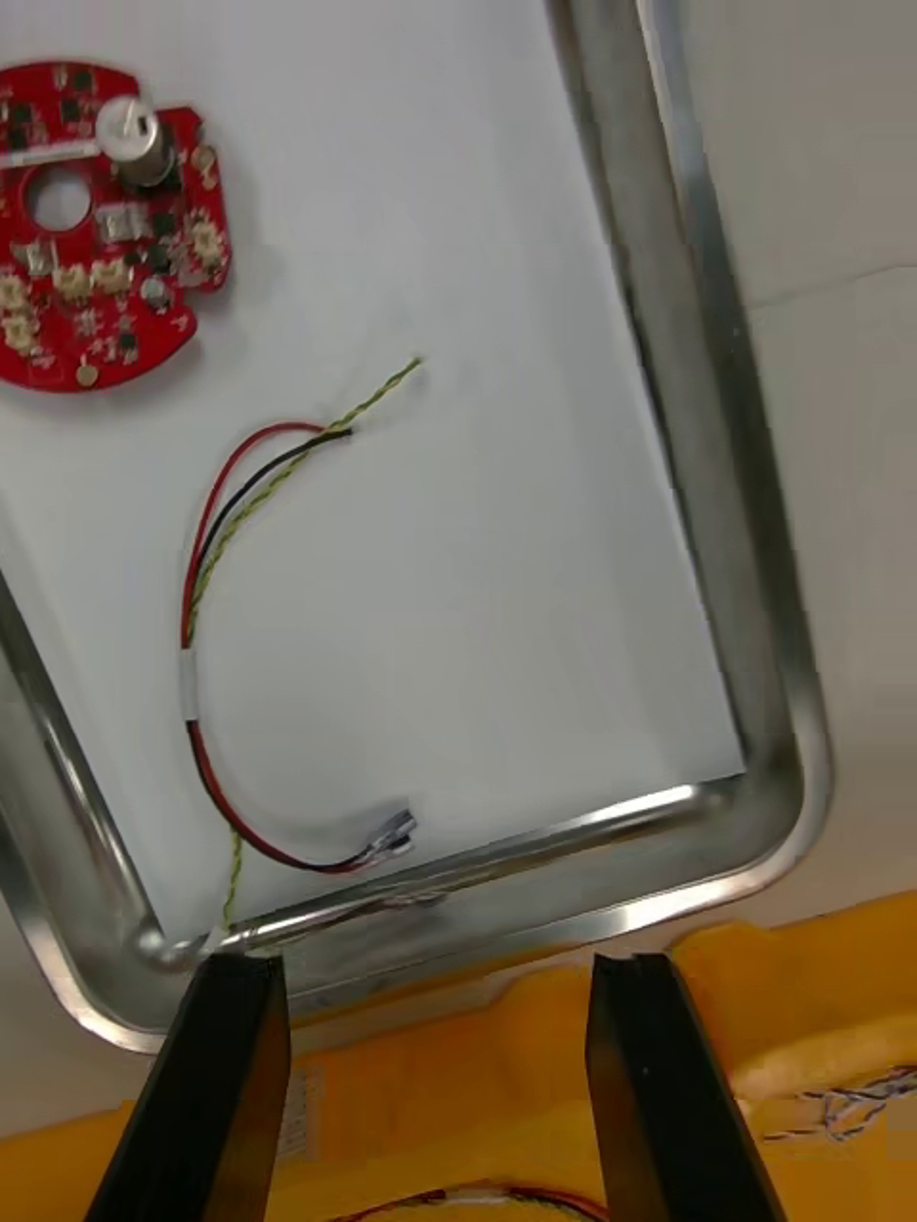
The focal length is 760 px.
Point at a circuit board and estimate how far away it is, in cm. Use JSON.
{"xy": [115, 294], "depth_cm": 20.8}
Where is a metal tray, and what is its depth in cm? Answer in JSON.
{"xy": [96, 936], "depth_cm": 24.8}
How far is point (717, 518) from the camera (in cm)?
22.9
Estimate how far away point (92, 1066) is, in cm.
27.9
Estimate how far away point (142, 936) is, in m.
0.262
